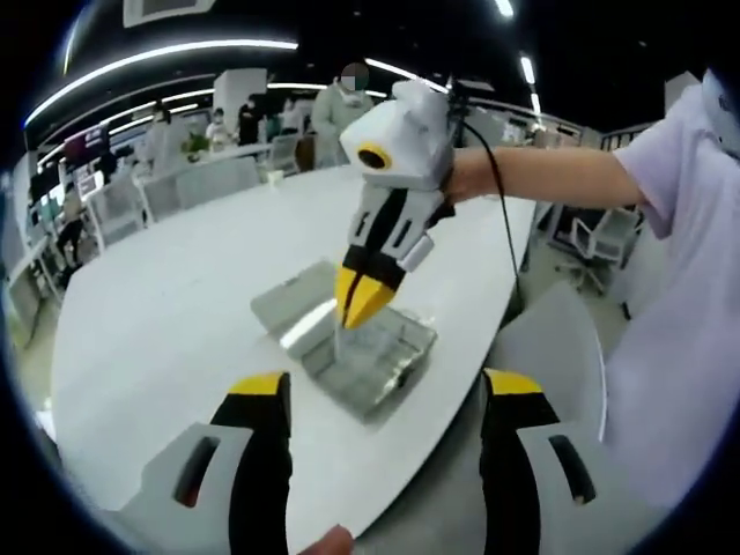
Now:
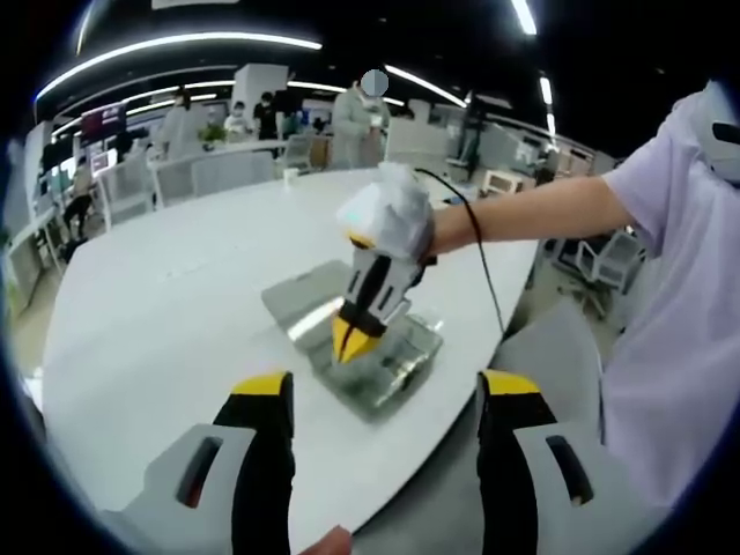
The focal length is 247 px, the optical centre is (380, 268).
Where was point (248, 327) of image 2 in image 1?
[243, 338]
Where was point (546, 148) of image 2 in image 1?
[532, 128]
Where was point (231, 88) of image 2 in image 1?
[211, 96]
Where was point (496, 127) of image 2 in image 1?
[480, 111]
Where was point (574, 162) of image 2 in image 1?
[561, 140]
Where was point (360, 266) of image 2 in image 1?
moved
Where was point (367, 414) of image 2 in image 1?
[362, 415]
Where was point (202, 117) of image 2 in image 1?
[184, 128]
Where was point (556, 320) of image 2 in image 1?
[552, 305]
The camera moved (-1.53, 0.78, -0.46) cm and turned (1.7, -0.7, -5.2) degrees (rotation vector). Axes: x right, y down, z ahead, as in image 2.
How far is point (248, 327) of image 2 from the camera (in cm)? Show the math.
Same point in image 1: (243, 338)
Lens distortion: too large to triangulate
Depth ≈ 36.2 cm
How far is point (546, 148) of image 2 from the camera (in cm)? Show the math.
Same point in image 1: (532, 128)
Lens distortion: too large to triangulate
Depth ≈ 416.8 cm
